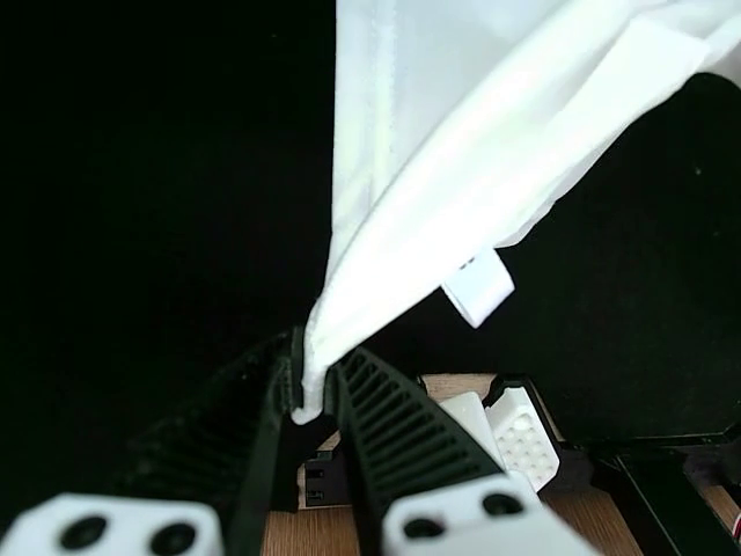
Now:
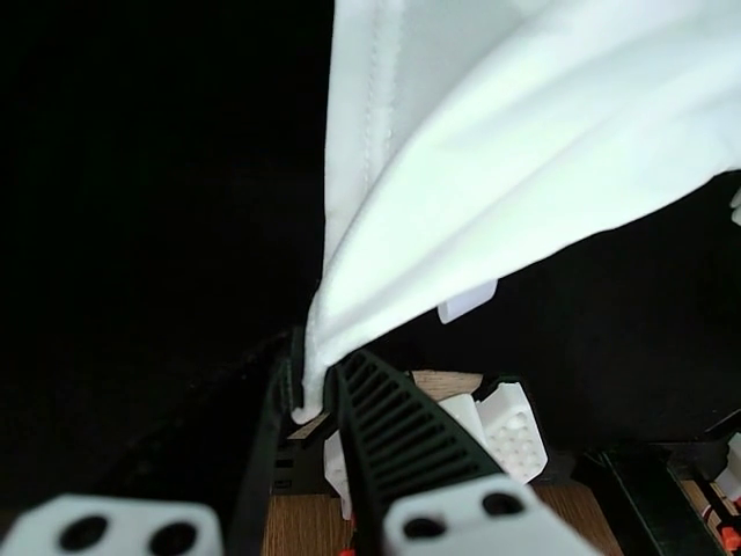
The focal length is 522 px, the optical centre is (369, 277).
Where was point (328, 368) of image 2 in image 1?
moved
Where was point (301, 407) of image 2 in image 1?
on the gripper
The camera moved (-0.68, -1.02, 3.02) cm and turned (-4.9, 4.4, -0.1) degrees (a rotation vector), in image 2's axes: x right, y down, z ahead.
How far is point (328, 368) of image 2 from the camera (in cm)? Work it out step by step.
Same point in image 1: it moved, so can't triangulate
Depth by eye ≈ 13.4 cm
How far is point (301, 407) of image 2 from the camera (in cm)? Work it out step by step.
Same point in image 1: it moves with the camera, so can't triangulate
Depth by eye ≈ 13.5 cm
